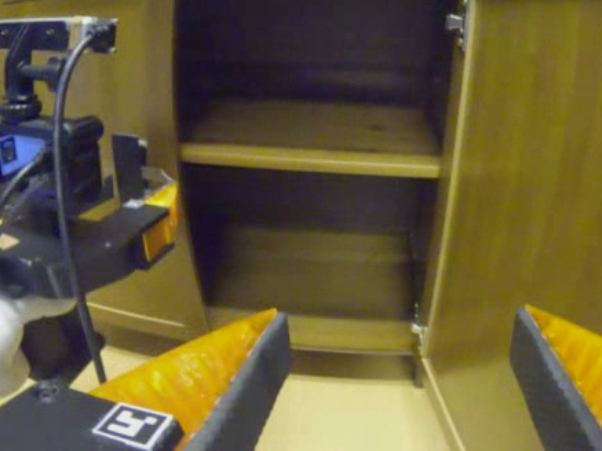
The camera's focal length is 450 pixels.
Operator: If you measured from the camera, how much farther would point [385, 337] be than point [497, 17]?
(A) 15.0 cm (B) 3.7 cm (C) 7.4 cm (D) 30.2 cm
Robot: D
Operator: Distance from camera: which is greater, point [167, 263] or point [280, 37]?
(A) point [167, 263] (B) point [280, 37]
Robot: B
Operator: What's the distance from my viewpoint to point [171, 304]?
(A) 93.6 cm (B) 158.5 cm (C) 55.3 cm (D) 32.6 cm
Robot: C
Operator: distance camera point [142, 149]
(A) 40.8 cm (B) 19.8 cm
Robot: A
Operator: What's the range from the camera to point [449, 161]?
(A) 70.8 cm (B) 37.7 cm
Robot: B
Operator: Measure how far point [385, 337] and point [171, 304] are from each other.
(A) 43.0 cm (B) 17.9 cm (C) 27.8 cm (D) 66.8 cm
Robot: C
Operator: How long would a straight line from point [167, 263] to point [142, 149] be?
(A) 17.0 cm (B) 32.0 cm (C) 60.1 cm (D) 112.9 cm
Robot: A
